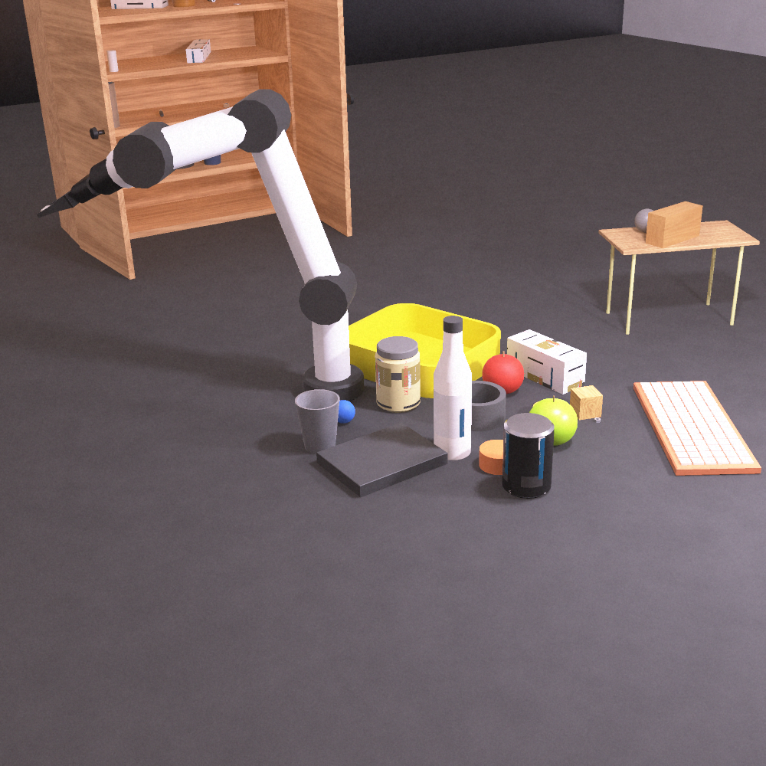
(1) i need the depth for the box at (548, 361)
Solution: 185 centimeters.
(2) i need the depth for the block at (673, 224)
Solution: 199 centimeters.
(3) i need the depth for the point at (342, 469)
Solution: 159 centimeters.
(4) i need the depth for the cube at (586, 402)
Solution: 175 centimeters.
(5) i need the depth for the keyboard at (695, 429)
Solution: 169 centimeters.
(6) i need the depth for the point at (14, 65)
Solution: 435 centimeters.
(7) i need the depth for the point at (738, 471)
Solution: 159 centimeters.
